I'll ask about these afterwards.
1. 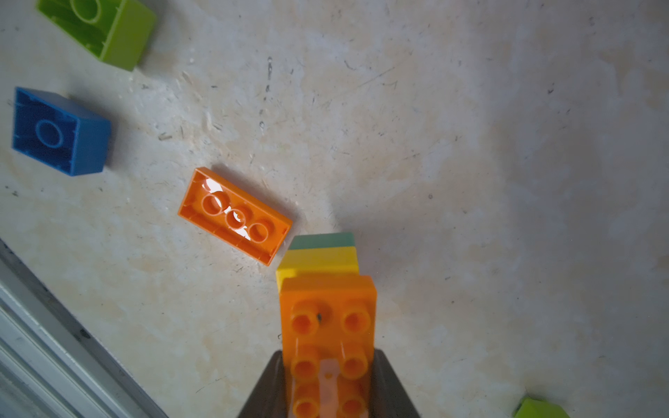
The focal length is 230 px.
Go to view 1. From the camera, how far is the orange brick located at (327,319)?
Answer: 7.4 centimetres.
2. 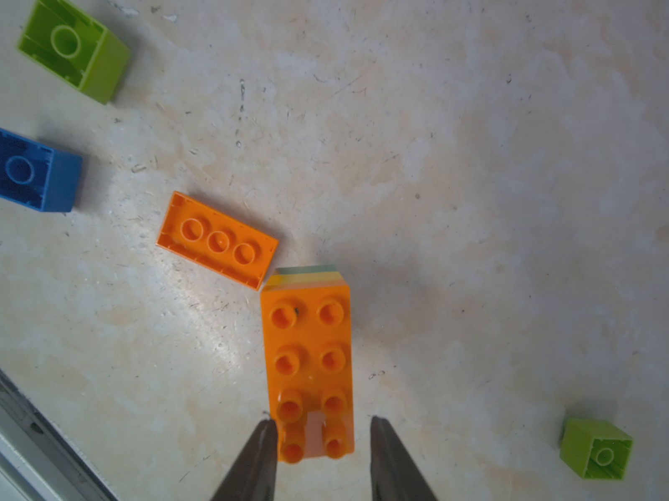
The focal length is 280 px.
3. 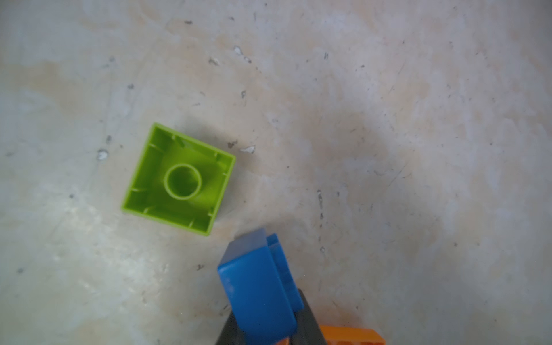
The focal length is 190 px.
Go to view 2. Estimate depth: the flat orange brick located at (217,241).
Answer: 17.2 centimetres.
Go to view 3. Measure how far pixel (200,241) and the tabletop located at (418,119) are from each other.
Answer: 15.7 centimetres.
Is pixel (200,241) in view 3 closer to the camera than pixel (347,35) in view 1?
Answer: Yes.
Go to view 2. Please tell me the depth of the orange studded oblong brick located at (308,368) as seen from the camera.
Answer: 10.7 centimetres.
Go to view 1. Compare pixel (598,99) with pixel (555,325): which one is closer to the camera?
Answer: Pixel (598,99).
